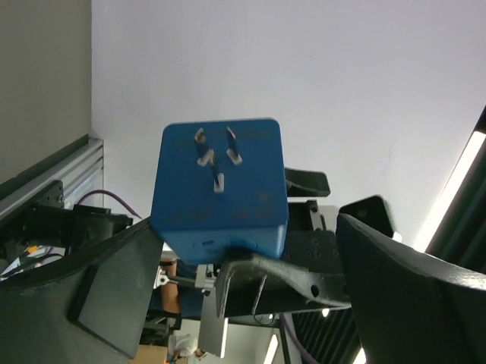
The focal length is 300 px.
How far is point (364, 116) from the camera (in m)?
0.722
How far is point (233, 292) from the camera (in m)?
0.196
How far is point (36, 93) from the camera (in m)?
0.443
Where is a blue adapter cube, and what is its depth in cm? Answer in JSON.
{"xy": [220, 193], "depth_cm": 12.8}
